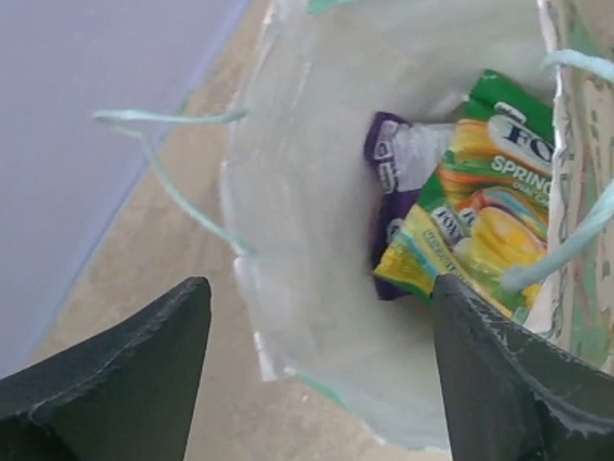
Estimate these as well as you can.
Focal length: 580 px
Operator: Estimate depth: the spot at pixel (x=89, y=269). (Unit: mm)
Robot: 614 millimeters
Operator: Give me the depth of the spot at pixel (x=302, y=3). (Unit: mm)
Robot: 275 millimeters
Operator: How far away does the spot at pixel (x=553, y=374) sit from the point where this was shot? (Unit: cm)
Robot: 8.2 centimeters
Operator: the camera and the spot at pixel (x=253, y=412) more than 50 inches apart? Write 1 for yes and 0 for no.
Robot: 0
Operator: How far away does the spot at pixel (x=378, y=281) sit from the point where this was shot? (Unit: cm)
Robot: 39.2 centimeters
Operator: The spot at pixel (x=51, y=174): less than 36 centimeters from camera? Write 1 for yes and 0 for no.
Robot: 0
